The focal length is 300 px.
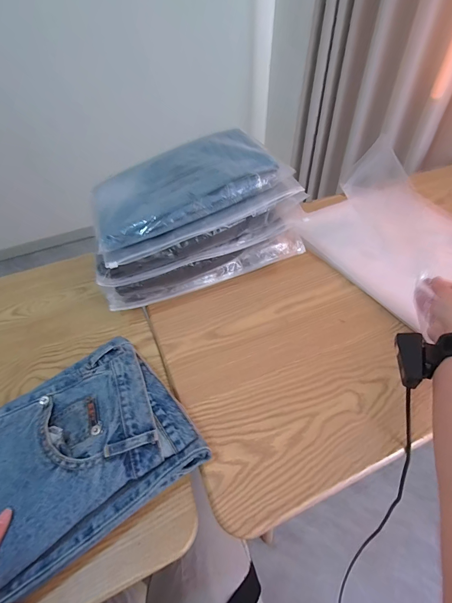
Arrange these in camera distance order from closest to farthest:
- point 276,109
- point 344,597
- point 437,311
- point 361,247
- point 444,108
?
point 437,311, point 361,247, point 344,597, point 444,108, point 276,109

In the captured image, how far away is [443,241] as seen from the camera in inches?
25.80

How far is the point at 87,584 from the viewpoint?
1.038ft

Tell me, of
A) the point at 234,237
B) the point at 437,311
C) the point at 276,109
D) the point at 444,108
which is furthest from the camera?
the point at 276,109

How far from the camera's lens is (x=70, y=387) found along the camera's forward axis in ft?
1.379

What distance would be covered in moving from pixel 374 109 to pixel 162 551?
148.7cm

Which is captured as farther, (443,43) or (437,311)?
(443,43)

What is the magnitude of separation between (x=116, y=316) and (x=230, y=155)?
35.7 cm

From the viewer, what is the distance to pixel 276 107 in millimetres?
2038

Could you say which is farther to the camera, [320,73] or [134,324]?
[320,73]

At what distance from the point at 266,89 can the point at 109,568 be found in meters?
2.322

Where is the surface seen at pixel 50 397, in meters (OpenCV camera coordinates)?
(-0.238, 0.130, 0.410)

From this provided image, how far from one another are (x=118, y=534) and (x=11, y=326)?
410 mm

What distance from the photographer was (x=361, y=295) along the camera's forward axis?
57.1 cm

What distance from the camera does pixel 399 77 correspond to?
106.9 cm

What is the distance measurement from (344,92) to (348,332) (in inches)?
47.21

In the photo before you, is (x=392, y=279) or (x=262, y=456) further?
(x=392, y=279)

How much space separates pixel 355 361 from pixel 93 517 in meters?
0.404

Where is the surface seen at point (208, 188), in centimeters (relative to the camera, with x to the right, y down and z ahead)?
(-2.9, -18.5, 49.7)

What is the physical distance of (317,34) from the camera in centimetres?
123.4

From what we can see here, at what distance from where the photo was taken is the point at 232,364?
47.9cm

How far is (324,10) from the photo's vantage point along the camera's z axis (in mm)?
1168

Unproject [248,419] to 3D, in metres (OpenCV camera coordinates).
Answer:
(0.031, 0.164, 0.419)
